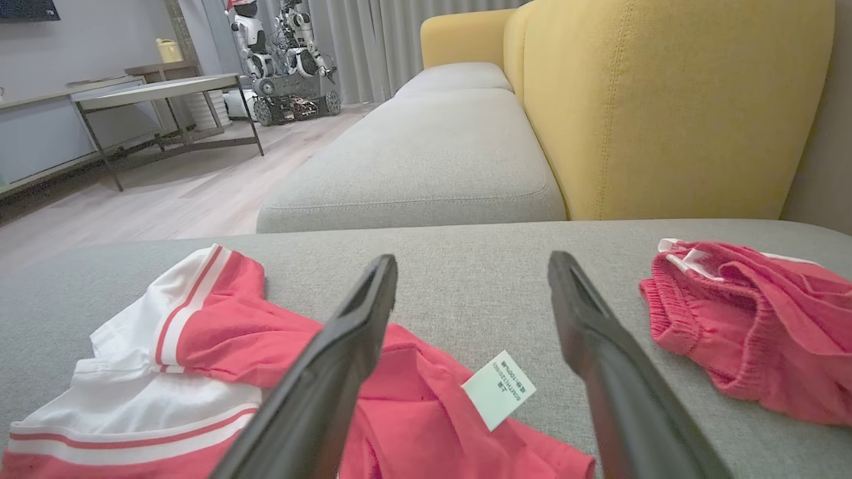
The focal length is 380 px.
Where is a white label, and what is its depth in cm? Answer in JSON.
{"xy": [498, 388], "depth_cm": 18.9}
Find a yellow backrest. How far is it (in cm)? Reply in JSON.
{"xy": [678, 43], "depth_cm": 45.3}
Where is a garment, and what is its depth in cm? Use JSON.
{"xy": [804, 348], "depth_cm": 17.3}
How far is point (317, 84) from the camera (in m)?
3.211
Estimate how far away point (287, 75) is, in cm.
310.7
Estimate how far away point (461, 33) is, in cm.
263.9
